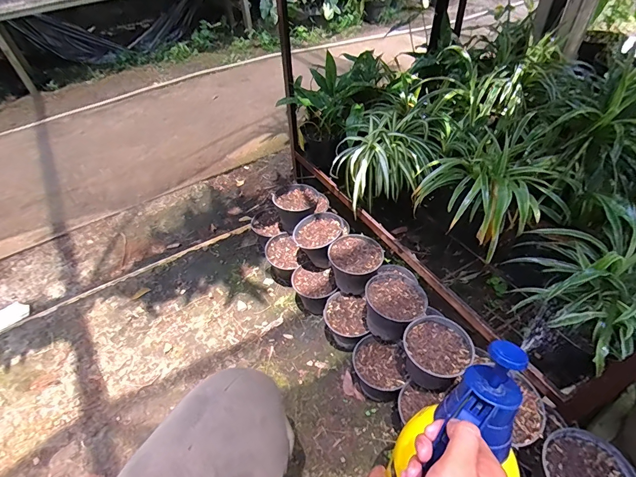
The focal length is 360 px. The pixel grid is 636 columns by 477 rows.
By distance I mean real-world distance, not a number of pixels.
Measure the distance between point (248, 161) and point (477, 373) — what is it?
1270mm

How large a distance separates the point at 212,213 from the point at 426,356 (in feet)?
2.905

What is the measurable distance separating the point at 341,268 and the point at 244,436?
42.5 centimetres

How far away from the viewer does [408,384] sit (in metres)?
0.700

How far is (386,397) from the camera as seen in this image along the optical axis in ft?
2.537

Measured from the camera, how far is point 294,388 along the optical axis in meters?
0.802

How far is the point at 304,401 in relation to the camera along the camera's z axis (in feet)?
2.563

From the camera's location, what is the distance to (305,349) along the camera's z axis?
87.0cm

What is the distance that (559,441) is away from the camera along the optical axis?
1.828ft

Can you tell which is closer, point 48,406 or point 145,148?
point 48,406

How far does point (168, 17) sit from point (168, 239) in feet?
6.409

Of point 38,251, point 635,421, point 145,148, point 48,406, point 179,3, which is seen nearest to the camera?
point 635,421

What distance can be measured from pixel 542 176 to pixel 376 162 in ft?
1.206

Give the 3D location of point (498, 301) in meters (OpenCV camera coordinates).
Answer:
(0.470, 0.165, 0.933)

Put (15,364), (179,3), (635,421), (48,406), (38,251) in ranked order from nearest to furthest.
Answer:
(635,421) < (48,406) < (15,364) < (38,251) < (179,3)

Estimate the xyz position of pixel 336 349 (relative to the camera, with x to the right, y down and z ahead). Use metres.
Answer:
(0.044, 0.266, 0.860)

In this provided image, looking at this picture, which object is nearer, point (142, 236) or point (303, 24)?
point (142, 236)

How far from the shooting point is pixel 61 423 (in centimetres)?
77.9

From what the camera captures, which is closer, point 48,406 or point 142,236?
point 48,406

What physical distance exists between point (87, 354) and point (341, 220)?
2.348 feet

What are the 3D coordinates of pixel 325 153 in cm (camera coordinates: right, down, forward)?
(2.5, -26.9, 113.5)

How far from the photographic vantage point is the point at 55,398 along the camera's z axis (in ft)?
2.678

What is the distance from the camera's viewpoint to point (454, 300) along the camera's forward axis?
31.17 inches
